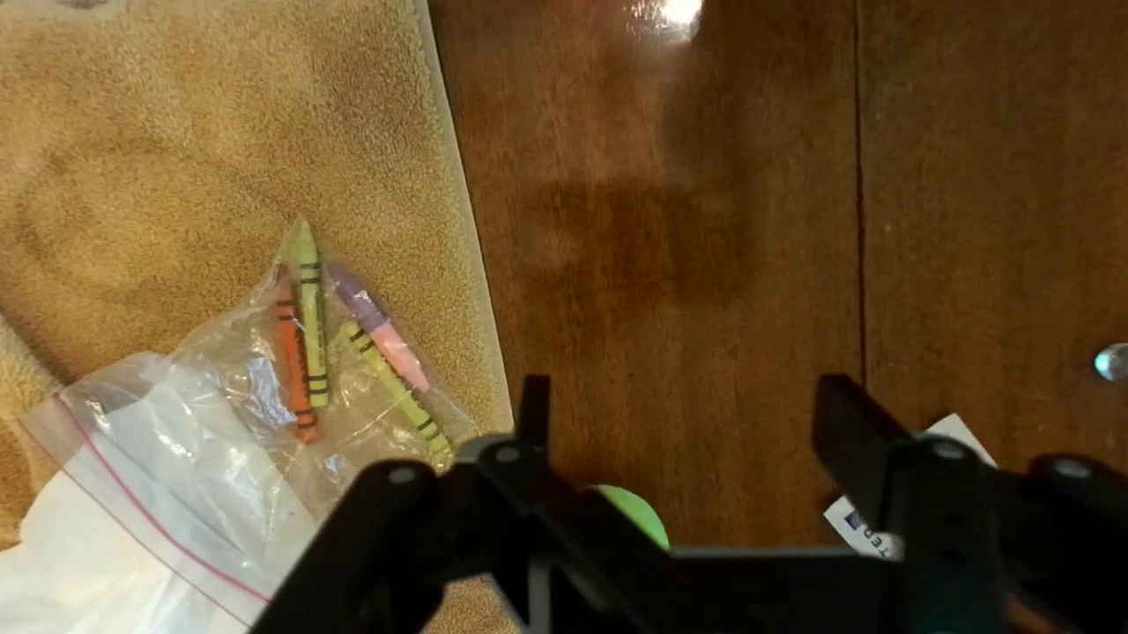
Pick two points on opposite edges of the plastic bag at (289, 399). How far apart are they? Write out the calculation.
Real size: about 14.7 cm
Edges: (126, 529), (389, 320)
Apparent size = sqrt((389 - 126)^2 + (529 - 320)^2) = 336 px
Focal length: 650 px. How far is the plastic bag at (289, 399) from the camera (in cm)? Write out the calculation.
Distance from the camera = focal length * real size / apparent size = 650 * 14.7 / 336 = 28.4 cm
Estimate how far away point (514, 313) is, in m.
0.305
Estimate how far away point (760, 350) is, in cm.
30.8
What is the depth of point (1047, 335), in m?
0.304
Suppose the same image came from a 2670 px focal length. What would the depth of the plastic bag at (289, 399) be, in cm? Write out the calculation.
Distance from the camera = focal length * real size / apparent size = 2670 * 14.7 / 336 = 116.8 cm
